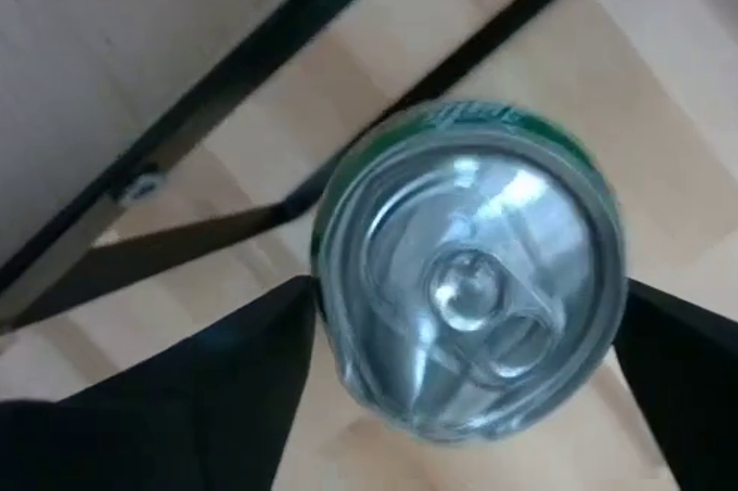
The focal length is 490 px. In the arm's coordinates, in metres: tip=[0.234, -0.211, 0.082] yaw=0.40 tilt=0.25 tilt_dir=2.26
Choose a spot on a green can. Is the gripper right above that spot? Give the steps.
Green can: at (467, 292)
Going straight down, the gripper lands at: (476, 303)
Error right in the picture ≈ -0.002 m
Error up in the picture ≈ 0.007 m
Picture right, in the arm's axes = (cos(yaw), sin(yaw)) = (cos(0.40), sin(0.40)) = (0.921, 0.389)
Picture up, in the arm's axes = (-sin(yaw), cos(yaw)) = (-0.389, 0.921)
Move = error right × picture right + error up × picture up = -0.002 × (0.921, 0.389) + 0.007 × (-0.389, 0.921) = (-0.005, 0.006) m
New position = tip + move = (0.234, -0.211) + (-0.005, 0.006) = (0.229, -0.205) m
Distance to move = √((-0.005)² + 0.006²) = 0.008 m
Lined up (within 0.02 m)? 0.008 < 0.02, so yes
